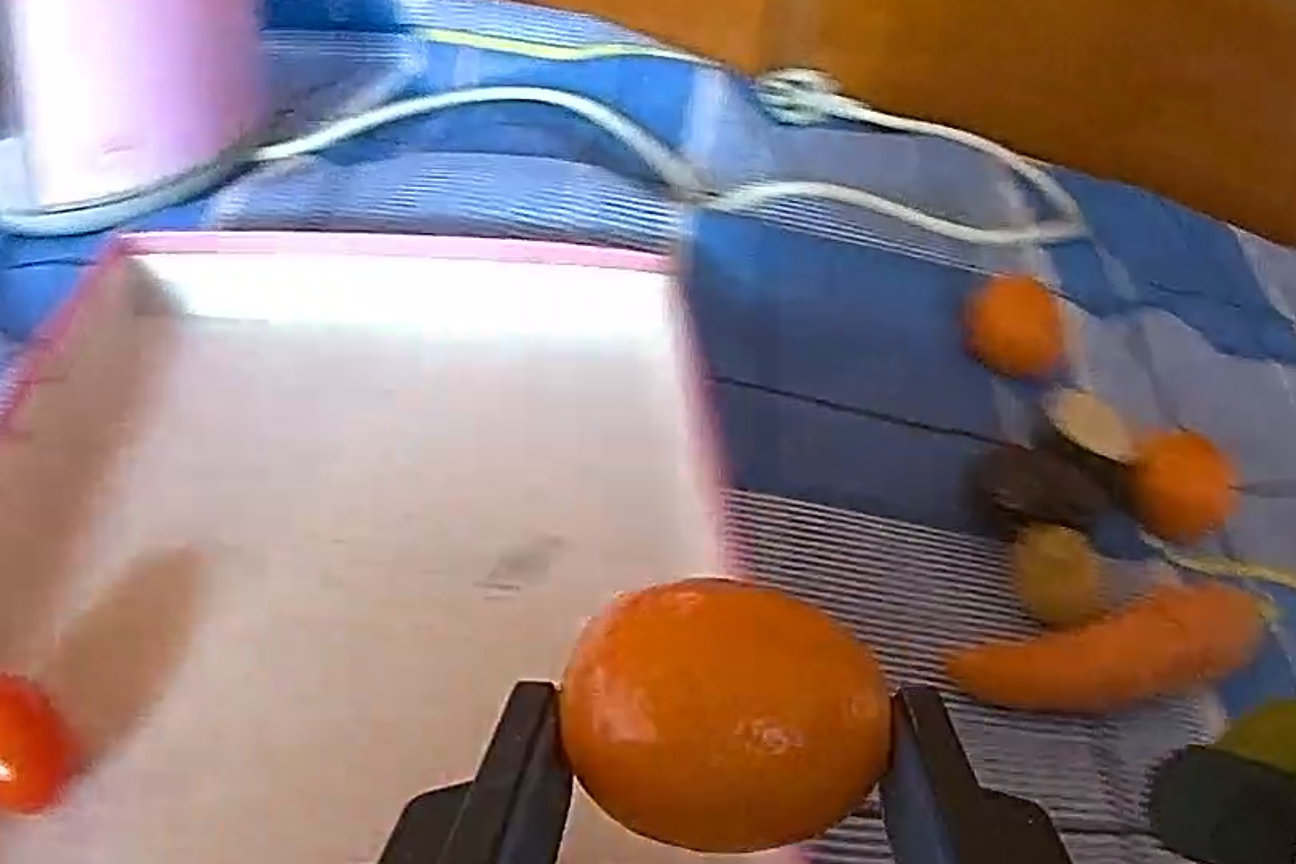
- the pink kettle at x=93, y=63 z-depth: 0.286 metres
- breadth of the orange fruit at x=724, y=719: 0.037 metres
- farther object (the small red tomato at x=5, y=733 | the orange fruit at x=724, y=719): The small red tomato
